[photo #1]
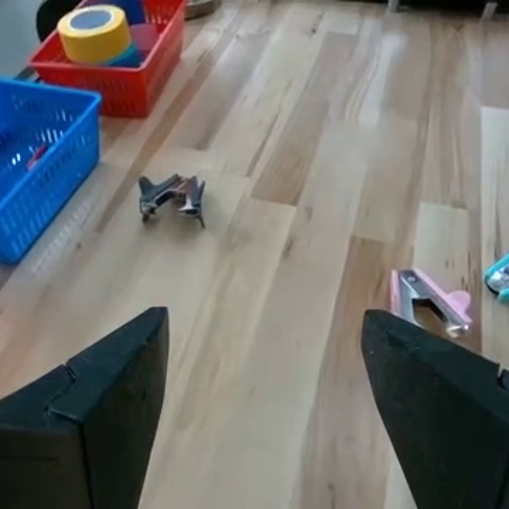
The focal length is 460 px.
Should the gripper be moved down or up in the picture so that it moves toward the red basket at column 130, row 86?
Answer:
Up.
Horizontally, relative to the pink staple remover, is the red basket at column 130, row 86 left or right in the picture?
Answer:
Left.
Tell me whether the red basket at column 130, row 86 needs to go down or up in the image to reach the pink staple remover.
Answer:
Down.
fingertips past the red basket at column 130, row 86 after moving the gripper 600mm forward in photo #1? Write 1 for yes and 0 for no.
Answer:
1
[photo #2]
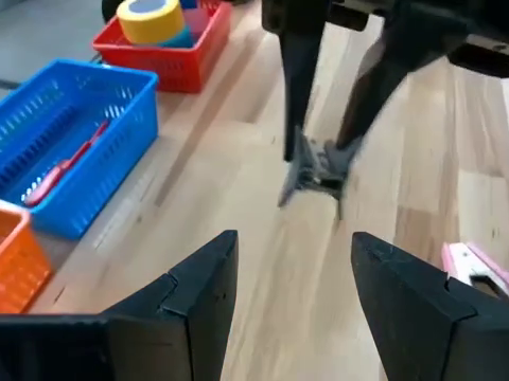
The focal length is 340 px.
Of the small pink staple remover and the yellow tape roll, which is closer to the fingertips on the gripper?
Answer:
The small pink staple remover.
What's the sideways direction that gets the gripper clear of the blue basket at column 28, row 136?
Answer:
Right.
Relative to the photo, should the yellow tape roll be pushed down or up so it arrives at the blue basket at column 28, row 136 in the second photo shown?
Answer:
Down.
